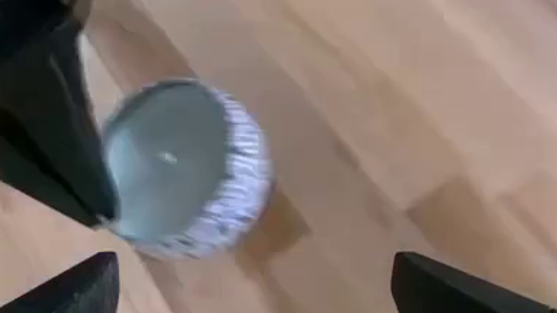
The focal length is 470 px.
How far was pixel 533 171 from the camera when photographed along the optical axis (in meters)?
0.25

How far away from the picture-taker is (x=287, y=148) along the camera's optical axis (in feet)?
0.88

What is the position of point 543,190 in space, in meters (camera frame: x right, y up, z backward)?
(0.131, -0.018, -0.251)

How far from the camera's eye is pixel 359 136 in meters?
0.27

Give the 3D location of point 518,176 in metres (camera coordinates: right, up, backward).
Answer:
(0.121, -0.011, -0.254)

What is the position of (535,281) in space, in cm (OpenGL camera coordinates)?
(12.3, -6.1, -23.9)

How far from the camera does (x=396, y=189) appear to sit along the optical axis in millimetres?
256

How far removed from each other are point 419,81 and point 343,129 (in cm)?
5.0

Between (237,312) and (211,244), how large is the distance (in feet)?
0.35

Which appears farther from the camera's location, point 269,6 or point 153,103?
point 269,6

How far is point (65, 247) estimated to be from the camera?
0.845 ft

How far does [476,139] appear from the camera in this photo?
0.26m

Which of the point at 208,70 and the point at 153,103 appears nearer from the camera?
the point at 153,103

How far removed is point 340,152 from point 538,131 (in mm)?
101

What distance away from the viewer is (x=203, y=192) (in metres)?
0.14

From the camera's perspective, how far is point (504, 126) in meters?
0.26

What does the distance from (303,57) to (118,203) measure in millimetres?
163

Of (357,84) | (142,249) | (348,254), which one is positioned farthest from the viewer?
(357,84)

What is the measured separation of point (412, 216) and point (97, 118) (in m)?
0.19

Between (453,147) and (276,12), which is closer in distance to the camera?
(453,147)

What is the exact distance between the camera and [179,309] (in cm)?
24.4

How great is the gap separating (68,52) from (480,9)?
0.24 m

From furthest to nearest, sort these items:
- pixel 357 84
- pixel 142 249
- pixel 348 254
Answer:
1. pixel 357 84
2. pixel 348 254
3. pixel 142 249
